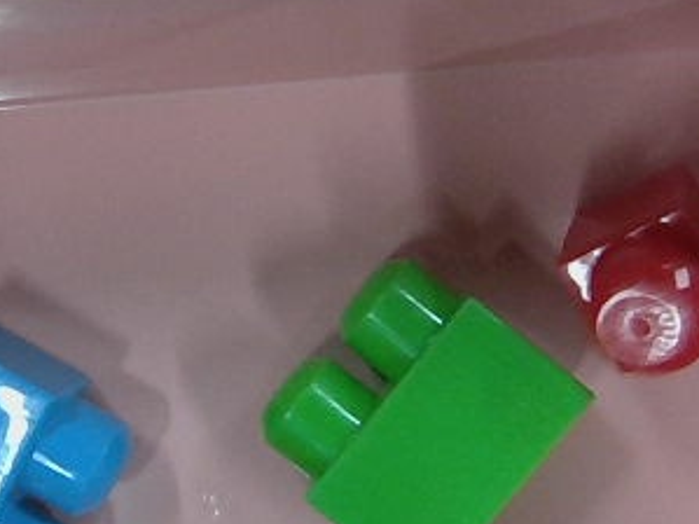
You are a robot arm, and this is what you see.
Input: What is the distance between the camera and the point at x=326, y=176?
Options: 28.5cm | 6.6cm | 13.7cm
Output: 28.5cm
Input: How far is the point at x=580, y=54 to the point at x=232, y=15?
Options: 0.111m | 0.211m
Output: 0.111m
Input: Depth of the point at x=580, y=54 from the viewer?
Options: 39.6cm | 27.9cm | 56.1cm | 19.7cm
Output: 27.9cm
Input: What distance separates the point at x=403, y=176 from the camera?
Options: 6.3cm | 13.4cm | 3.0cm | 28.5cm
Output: 28.5cm
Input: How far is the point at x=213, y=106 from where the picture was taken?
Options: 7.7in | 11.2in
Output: 11.2in
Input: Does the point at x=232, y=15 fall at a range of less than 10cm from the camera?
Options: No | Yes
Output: No
